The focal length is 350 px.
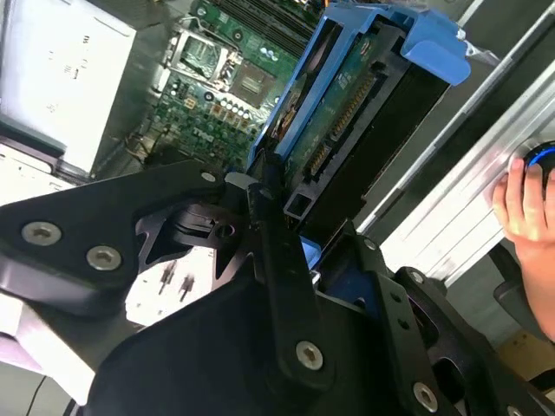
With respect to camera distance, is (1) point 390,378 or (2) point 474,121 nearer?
(1) point 390,378

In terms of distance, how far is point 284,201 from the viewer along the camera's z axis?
12.1 centimetres

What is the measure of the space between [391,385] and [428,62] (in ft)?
0.263

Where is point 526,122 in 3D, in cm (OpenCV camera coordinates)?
(32.1, -10.7, 43.5)

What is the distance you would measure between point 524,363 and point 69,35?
94.71 inches

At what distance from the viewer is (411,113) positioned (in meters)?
0.102

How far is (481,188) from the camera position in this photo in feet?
1.600

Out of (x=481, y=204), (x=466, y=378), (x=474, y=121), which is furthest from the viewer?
(x=481, y=204)

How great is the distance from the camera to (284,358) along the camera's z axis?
60 millimetres

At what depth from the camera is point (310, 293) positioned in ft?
0.257

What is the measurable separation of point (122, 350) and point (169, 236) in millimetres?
48

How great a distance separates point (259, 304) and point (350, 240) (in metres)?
0.059

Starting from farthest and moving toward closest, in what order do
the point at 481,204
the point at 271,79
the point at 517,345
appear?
the point at 517,345
the point at 481,204
the point at 271,79

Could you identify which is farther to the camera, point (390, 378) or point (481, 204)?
point (481, 204)

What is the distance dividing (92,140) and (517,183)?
0.491 metres

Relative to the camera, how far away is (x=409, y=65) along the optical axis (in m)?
0.096

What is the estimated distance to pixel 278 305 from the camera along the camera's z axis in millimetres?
70

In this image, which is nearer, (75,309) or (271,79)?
(75,309)

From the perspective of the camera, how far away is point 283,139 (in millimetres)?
155

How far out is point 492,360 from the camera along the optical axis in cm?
9.1

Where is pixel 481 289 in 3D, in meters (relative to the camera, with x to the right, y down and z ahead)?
(1.062, 0.427, 1.758)

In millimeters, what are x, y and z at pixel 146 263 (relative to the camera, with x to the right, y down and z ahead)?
(-36, 16, 97)

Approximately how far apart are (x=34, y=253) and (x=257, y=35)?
0.360m
